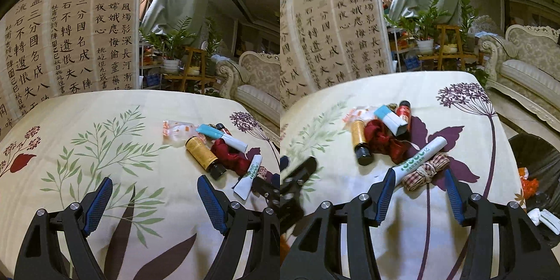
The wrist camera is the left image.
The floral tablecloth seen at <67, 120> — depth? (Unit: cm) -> 28.3 centimeters
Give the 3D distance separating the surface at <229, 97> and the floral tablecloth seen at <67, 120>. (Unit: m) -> 1.623 meters
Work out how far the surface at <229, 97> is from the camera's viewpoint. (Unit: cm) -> 124.6 centimeters
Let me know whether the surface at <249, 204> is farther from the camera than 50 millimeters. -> Yes
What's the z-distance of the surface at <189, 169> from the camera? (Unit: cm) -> 16.9 centimeters
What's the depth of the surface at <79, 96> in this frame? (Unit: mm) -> 393 millimeters
